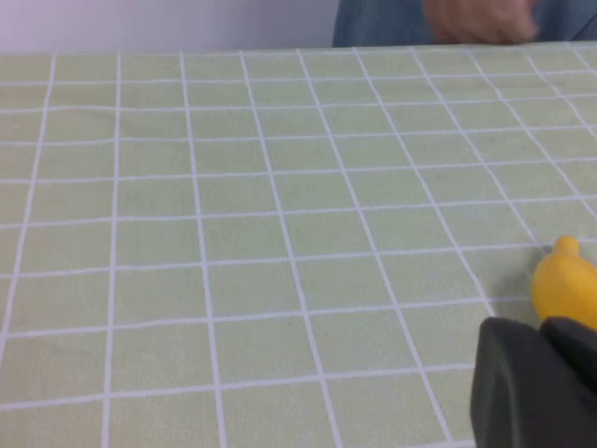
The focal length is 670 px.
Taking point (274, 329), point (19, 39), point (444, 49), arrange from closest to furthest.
point (274, 329)
point (444, 49)
point (19, 39)

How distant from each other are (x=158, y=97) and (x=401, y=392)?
0.29m

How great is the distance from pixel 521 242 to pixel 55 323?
260mm

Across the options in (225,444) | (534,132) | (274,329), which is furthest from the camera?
(534,132)

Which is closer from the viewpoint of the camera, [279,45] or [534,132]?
[534,132]

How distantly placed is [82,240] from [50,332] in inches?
2.61

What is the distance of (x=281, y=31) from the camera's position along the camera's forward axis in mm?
823

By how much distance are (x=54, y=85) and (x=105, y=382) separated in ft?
0.90

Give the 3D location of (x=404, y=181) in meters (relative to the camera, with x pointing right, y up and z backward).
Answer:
(0.068, 0.027, -0.436)

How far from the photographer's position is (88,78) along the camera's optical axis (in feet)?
1.66

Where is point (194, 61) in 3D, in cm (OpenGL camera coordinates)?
(-8.3, 12.9, -53.6)

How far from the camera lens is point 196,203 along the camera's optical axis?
40.3 cm

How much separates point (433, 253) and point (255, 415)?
0.15m

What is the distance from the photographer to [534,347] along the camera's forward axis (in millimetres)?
99

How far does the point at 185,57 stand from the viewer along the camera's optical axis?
541 mm

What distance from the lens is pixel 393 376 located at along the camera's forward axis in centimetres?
31.8

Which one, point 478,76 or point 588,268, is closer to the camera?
point 588,268

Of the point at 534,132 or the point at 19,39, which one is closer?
the point at 534,132

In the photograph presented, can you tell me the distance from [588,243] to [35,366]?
30.7 cm

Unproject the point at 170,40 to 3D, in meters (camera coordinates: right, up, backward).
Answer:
(-0.152, 0.219, -0.807)

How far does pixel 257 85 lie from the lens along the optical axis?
51.6cm

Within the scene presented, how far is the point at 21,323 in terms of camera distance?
0.32 m

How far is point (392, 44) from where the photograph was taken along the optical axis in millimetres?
670
